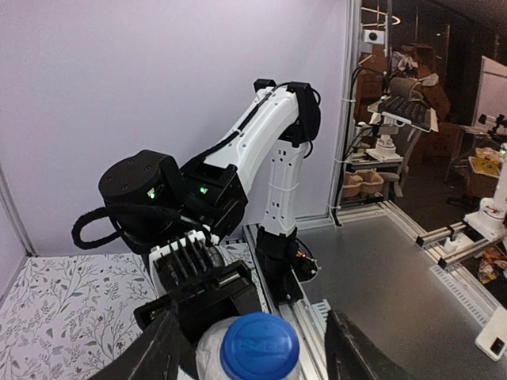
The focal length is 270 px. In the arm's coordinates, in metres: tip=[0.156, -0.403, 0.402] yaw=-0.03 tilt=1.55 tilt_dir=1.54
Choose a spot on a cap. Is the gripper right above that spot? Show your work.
Cap: pixel (259, 341)
Spot straight below the gripper: (251, 323)
Error right in the image ≈ 0.003 m
Error up in the image ≈ -0.008 m
Image right, in the arm's axes = (cos(yaw), sin(yaw)) = (cos(-0.03), sin(-0.03)) = (1.000, -0.030)
Image up, in the arm's axes = (-sin(yaw), cos(yaw)) = (0.030, 1.000)
Move = error right × image right + error up × image up = 0.003 × (1.000, -0.030) + (-0.008) × (0.030, 1.000) = (0.003, -0.008) m
Goal = tip + move = (0.156, -0.403) + (0.003, -0.008) = (0.159, -0.411) m
Distance to move = √(0.003² + (-0.008)²) = 0.009 m
Lined up (within 0.02 m)? 0.009 < 0.02, so yes
